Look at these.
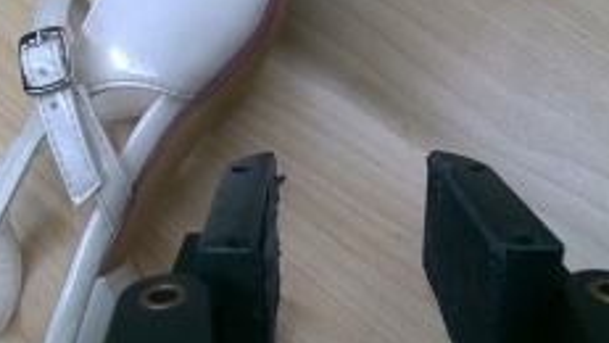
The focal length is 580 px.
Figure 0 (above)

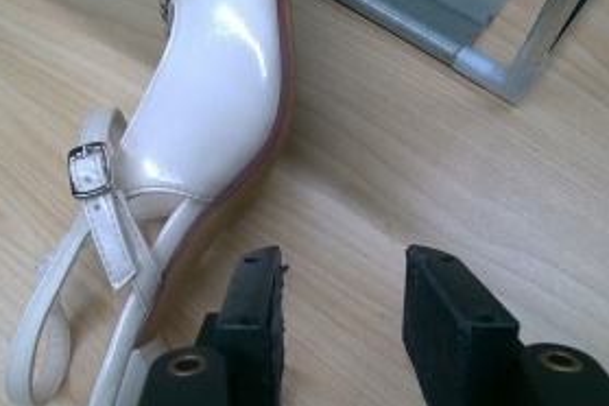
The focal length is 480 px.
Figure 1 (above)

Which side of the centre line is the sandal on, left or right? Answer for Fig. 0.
left
